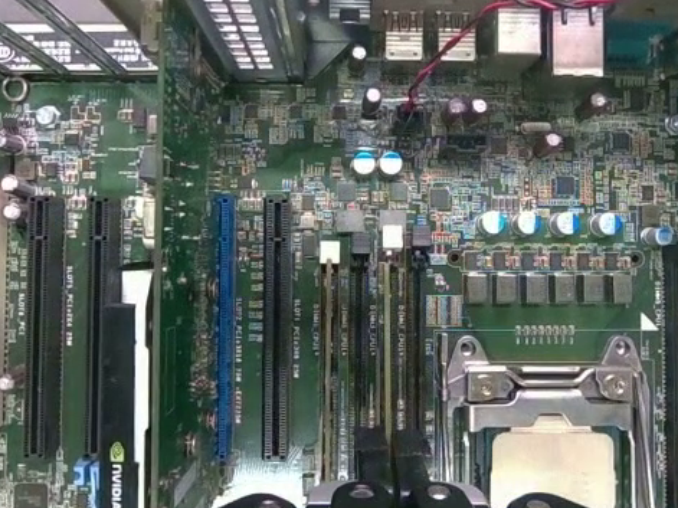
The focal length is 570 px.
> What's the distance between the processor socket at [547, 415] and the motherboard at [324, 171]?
11.6cm
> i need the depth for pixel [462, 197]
20.5cm
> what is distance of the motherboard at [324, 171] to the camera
20.5cm
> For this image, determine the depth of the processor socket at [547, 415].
19.8cm
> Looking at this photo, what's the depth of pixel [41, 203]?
19.9cm
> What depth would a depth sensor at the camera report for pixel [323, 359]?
20.4cm
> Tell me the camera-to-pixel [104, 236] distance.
19.9cm
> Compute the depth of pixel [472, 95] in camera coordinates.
20.5cm
